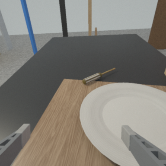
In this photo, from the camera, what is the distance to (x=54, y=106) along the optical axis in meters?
0.307

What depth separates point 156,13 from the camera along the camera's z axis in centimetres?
225.1

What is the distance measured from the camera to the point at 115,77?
413 millimetres

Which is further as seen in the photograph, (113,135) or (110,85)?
(110,85)

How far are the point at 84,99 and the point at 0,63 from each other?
2.603 metres

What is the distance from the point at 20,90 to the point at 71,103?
0.560 ft

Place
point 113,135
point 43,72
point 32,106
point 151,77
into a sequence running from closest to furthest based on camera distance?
point 113,135 < point 32,106 < point 151,77 < point 43,72

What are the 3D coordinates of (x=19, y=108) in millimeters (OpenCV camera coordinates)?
(-160, 63, 305)

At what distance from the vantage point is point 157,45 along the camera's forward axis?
2.530 m

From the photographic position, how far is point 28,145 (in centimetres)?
22.2

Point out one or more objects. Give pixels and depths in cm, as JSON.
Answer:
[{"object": "plate", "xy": [136, 113], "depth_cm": 27.8}, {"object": "screwdriver", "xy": [94, 77], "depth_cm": 39.1}]

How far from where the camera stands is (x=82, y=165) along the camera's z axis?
19.5 cm

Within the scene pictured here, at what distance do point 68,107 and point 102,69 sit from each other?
0.727ft

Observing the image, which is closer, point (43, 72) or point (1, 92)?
point (1, 92)

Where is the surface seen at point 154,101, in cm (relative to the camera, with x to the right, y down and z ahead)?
(16.5, 4.1, 30.4)

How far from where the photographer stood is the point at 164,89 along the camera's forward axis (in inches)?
13.82

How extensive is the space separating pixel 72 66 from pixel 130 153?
361mm

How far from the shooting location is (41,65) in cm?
51.3
